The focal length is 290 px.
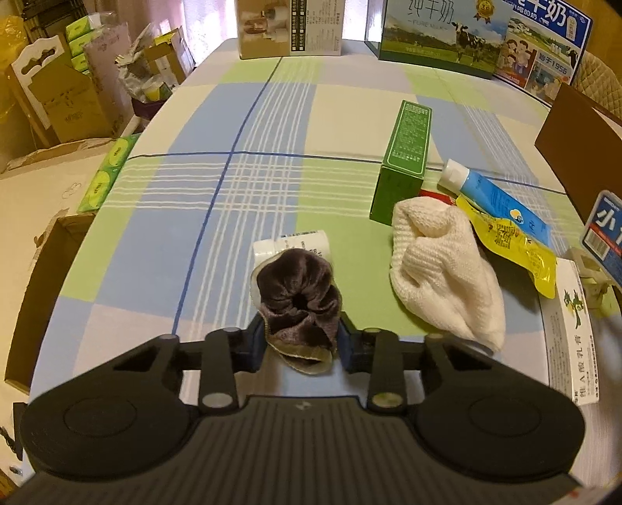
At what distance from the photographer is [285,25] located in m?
0.372

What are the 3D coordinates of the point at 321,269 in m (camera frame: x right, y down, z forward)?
(0.008, 0.010, 0.134)

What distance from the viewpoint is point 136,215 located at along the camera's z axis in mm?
220

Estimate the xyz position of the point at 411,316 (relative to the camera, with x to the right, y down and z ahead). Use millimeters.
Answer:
(68, 44, 173)

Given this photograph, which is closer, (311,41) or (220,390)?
(220,390)

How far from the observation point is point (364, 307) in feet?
0.583

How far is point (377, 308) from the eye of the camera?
17.7cm

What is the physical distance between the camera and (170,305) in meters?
0.175

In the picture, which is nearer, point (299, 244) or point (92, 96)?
point (299, 244)

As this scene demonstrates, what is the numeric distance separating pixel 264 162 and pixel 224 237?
8.8 cm

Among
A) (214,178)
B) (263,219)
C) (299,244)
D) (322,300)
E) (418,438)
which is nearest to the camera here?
(418,438)

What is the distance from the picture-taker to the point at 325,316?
0.423 feet

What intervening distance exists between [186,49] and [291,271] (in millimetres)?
1033

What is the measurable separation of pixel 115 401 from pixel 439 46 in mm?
610

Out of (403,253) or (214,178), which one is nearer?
(403,253)

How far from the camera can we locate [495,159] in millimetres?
278

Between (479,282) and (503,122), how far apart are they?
13.98 inches

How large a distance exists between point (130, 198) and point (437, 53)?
1.792 ft

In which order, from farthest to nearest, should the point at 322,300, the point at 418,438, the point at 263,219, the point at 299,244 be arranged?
the point at 263,219 > the point at 299,244 > the point at 322,300 > the point at 418,438

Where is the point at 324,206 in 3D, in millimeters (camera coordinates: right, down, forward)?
(15, -32, 227)

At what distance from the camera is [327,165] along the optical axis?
255 mm

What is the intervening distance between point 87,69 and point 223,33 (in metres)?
0.754

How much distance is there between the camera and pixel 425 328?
0.168 meters
